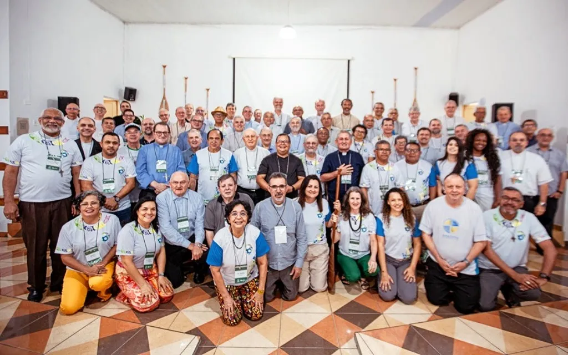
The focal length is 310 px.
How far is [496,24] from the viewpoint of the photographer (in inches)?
257

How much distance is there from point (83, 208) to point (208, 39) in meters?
6.52

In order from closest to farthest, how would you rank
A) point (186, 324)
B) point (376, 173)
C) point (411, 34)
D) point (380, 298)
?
1. point (186, 324)
2. point (380, 298)
3. point (376, 173)
4. point (411, 34)

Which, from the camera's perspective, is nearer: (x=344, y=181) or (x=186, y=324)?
(x=186, y=324)

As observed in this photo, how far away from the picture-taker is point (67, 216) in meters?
2.99

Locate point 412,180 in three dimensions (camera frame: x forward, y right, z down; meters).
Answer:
(3.60, 1.51, 0.04)

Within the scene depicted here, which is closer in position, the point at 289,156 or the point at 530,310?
the point at 530,310

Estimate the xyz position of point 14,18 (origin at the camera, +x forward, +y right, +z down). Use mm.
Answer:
(4707, -4111, -2434)

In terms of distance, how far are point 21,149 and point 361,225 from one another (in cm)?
328

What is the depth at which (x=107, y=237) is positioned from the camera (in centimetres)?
283

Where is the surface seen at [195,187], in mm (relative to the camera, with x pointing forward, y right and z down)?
(3830, -1099, 121)

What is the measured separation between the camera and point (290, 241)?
117 inches

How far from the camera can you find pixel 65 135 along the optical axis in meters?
4.85

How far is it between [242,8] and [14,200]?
5.92 m

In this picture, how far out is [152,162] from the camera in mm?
3486

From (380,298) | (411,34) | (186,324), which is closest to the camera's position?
(186,324)

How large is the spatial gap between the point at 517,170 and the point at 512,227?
139 centimetres

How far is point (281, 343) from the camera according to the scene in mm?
2275

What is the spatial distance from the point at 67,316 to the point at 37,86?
4.47 metres

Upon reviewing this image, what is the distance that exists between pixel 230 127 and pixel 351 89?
4.13 metres

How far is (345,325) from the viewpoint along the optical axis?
2514 mm

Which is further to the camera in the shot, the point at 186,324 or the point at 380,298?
the point at 380,298

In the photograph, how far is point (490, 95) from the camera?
6.75 meters
